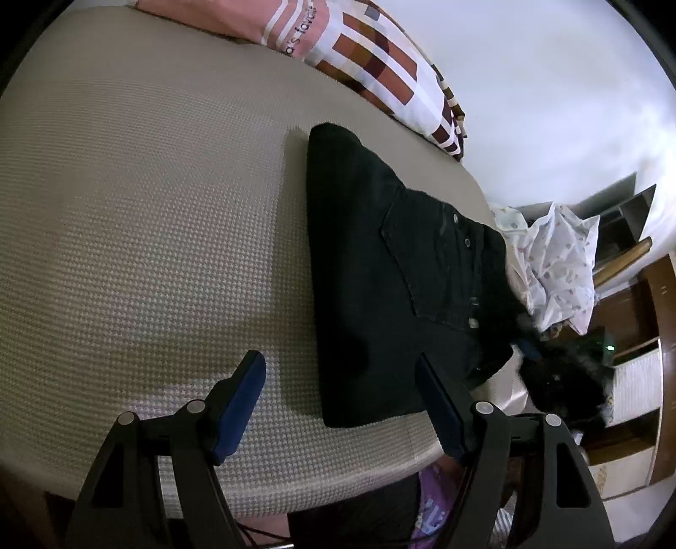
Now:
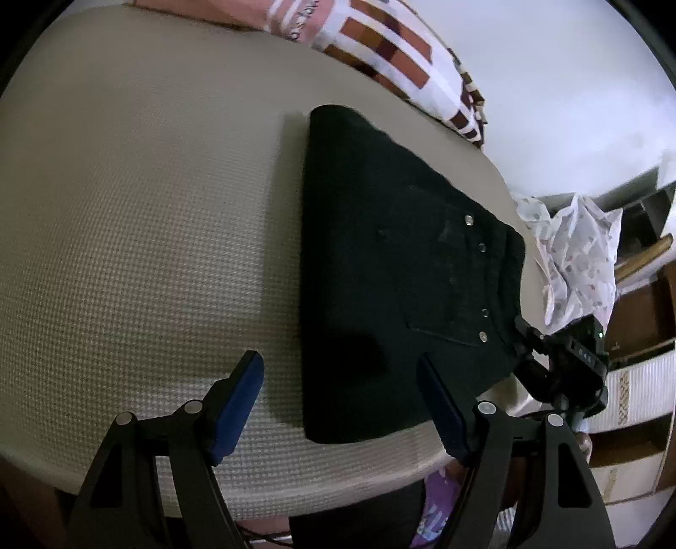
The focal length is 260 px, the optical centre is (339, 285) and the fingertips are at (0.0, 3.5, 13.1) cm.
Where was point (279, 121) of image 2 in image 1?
[281, 135]
